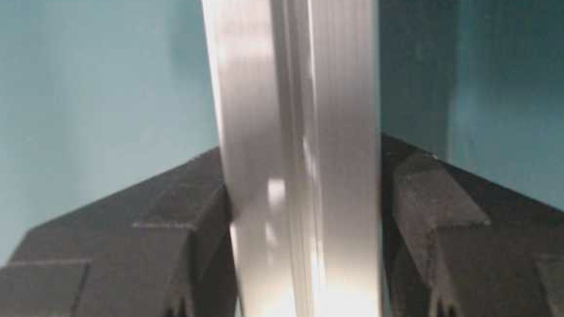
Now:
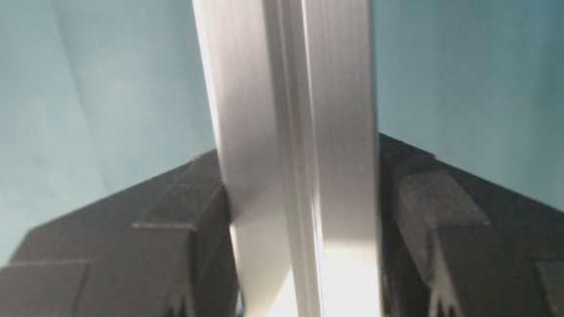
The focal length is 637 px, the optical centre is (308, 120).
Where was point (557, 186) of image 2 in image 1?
out of view
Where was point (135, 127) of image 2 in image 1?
out of view
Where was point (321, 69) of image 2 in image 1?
moved
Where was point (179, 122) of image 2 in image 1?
out of view
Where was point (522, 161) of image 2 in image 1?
out of view
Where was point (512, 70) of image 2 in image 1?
out of view
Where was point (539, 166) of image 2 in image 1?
out of view
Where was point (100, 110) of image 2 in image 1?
out of view
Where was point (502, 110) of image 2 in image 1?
out of view
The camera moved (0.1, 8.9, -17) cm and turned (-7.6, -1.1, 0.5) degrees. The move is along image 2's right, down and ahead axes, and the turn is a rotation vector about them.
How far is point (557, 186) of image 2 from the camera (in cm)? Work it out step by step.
Same point in image 1: out of view, so can't triangulate
Depth ≈ 42.1 cm
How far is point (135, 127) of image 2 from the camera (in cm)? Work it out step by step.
Same point in image 1: out of view, so can't triangulate
Depth ≈ 42.1 cm
